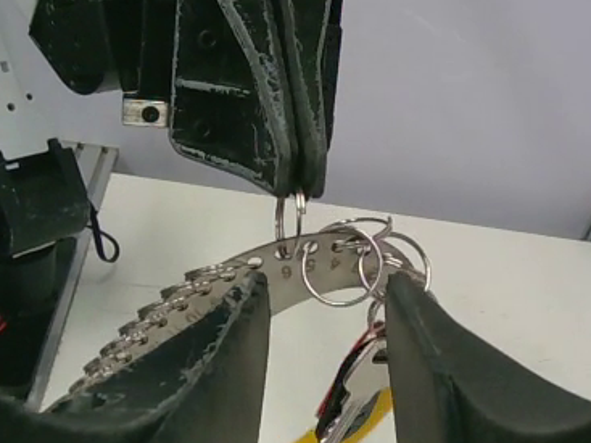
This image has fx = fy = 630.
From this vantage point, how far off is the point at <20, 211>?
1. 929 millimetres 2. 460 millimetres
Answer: 2
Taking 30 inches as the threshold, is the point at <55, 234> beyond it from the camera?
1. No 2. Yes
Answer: 1
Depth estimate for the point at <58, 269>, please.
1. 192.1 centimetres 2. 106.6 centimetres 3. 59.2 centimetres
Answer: 3
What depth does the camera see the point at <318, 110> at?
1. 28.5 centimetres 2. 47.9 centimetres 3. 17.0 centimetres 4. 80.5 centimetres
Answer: 3
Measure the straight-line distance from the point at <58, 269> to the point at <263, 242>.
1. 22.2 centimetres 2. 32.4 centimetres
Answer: 1
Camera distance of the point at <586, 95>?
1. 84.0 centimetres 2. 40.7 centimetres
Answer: 1
